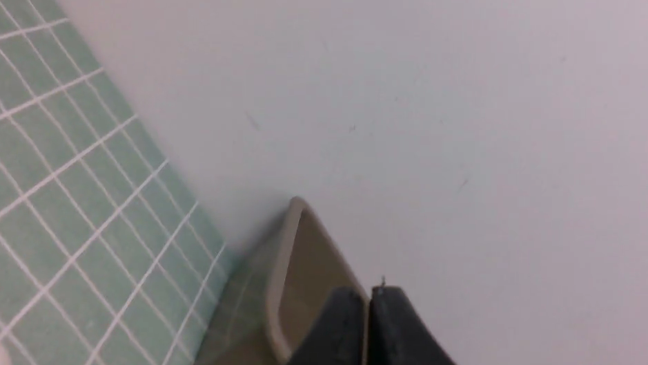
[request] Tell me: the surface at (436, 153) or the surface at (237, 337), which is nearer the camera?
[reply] surface at (237, 337)
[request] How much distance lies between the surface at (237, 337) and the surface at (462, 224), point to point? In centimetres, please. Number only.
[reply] 25.1
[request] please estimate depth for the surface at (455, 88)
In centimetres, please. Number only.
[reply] 52.8
